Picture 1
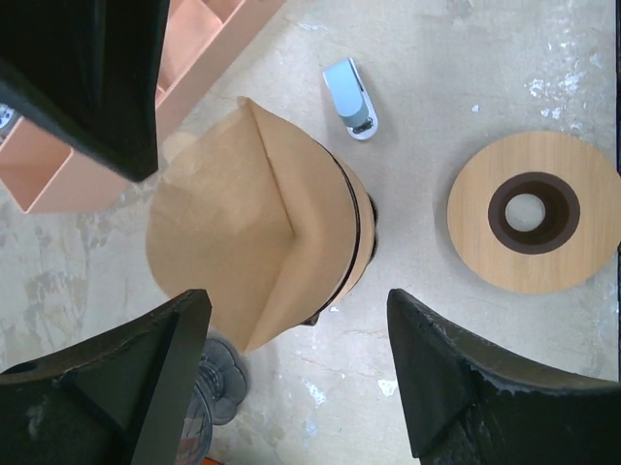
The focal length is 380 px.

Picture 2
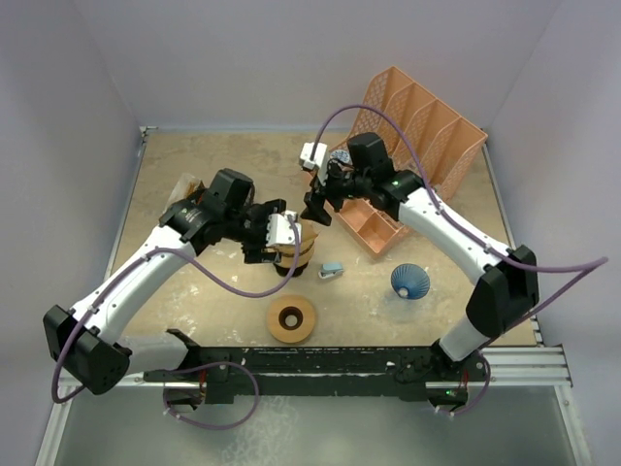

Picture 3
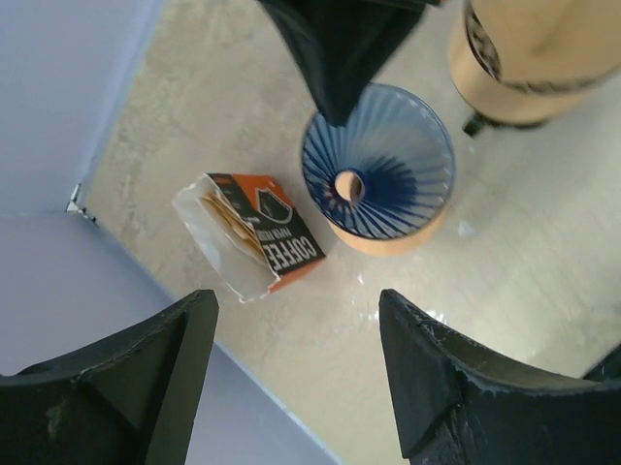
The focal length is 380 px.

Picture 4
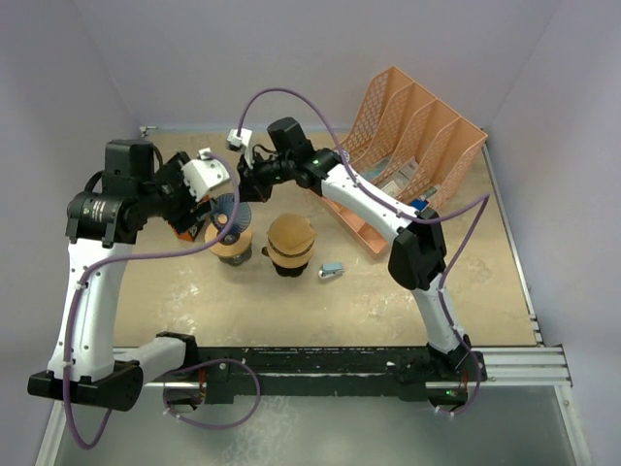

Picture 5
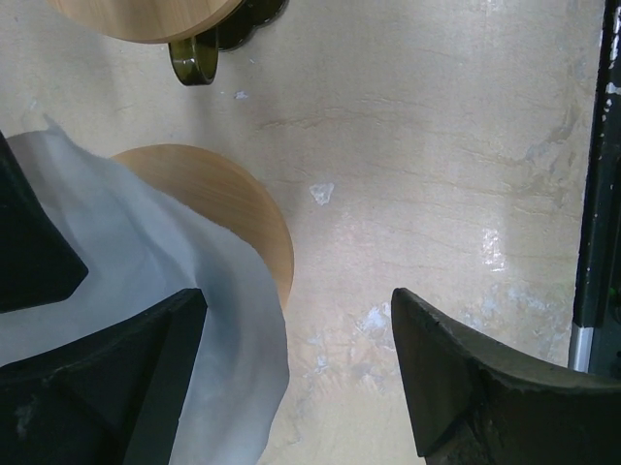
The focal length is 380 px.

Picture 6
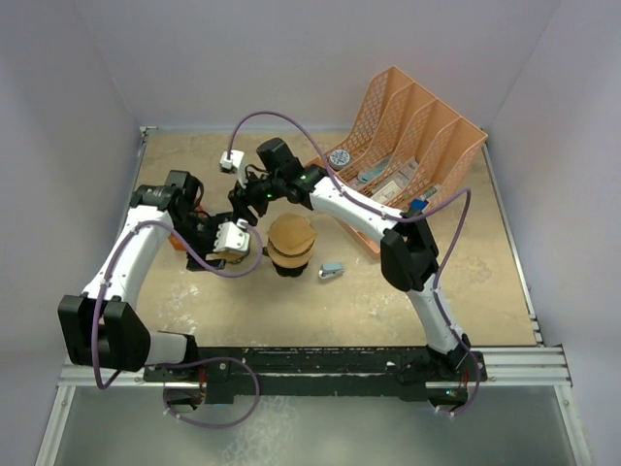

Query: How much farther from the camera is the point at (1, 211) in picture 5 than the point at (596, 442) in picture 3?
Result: 5.4 centimeters
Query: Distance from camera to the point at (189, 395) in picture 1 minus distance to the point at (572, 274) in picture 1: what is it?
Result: approx. -14.8 centimeters
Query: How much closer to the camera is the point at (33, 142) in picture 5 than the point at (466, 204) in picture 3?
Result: 29.4 centimeters
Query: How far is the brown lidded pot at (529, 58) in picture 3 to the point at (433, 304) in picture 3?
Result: approx. 27.8 centimeters
